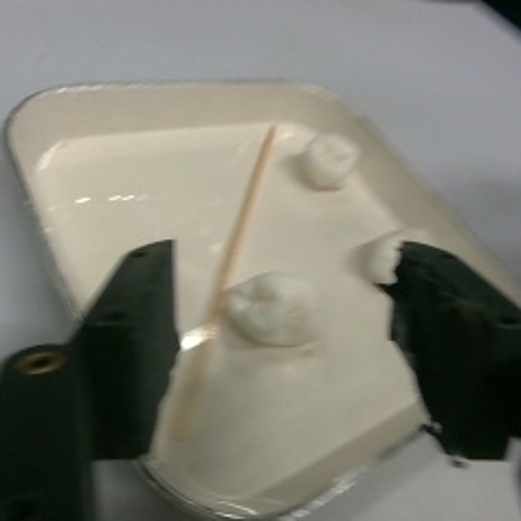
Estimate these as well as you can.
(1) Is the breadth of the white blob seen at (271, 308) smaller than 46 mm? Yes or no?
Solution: Yes.
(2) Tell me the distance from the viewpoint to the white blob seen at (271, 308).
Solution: Roughly 144 mm.
